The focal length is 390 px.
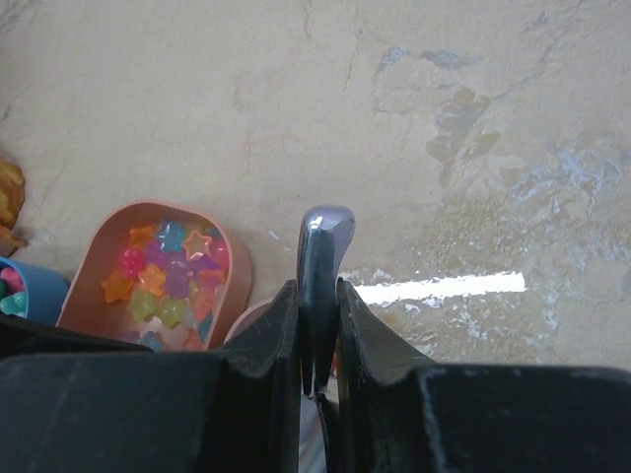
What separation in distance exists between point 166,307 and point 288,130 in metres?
0.153

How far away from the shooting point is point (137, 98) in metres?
0.324

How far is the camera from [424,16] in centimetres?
29.3

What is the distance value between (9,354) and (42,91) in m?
0.278

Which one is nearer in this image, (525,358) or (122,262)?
(525,358)

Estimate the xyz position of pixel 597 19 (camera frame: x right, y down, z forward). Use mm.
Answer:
(192, -156, 268)

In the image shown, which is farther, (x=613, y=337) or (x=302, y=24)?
(x=302, y=24)

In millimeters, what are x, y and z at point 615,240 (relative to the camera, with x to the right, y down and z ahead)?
(176, -1, 230)

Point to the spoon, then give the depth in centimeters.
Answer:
[322,246], 11.1 centimeters

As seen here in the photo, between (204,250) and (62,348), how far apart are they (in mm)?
96

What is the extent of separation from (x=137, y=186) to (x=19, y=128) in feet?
0.466

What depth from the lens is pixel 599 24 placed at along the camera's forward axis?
0.875ft

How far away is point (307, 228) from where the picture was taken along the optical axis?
0.362ft

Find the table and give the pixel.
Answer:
(444, 99)

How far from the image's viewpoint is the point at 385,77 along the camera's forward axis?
0.286 m

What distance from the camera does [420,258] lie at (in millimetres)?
249

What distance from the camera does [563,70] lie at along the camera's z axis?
0.263m

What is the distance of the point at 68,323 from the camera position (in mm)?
245

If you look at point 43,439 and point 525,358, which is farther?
point 525,358
